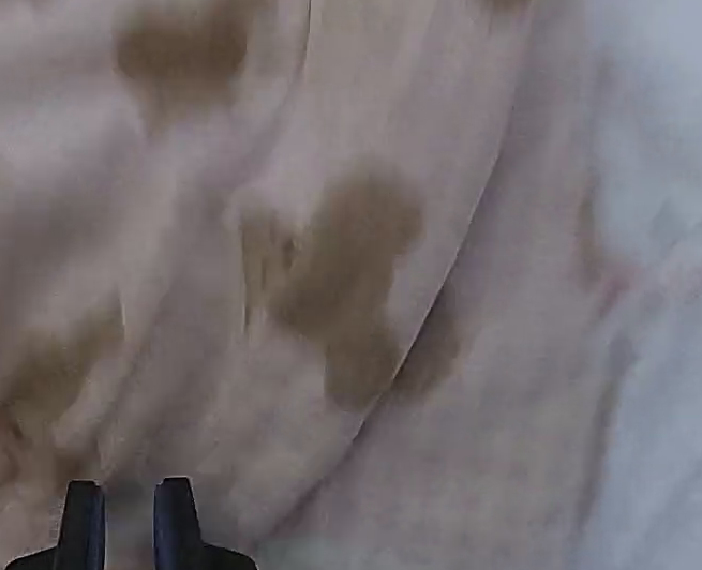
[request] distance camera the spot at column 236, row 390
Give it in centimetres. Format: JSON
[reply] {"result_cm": 11.9}
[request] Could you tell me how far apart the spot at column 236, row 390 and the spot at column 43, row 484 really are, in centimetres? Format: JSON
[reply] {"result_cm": 4.5}
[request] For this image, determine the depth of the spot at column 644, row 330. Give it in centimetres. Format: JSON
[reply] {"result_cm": 12.1}
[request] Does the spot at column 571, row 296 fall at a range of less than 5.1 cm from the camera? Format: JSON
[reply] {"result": false}
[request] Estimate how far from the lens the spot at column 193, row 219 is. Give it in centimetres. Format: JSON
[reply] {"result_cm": 12.3}
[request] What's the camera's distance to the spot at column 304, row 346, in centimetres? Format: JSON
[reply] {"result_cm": 11.8}
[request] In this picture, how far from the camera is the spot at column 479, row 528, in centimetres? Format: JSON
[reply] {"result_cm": 12.0}
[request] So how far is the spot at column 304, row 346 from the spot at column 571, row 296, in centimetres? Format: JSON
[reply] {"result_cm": 5.2}
